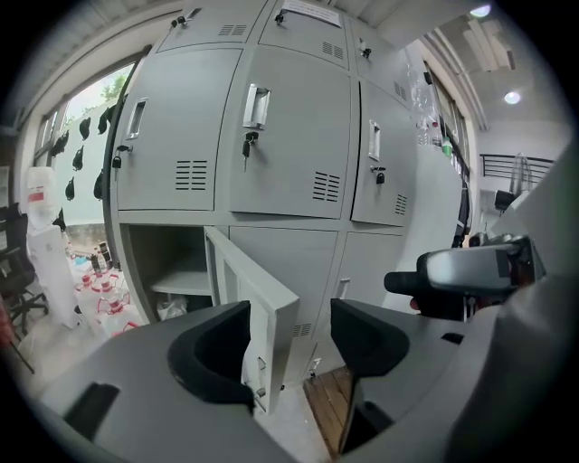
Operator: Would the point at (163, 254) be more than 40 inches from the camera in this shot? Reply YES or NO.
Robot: NO
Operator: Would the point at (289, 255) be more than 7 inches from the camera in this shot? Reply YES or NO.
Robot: YES
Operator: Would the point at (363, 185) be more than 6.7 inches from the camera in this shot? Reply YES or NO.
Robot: YES
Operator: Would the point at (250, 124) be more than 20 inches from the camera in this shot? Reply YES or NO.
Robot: NO
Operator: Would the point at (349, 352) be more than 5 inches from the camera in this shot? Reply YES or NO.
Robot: NO
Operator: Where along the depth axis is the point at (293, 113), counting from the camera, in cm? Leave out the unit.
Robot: 23.6
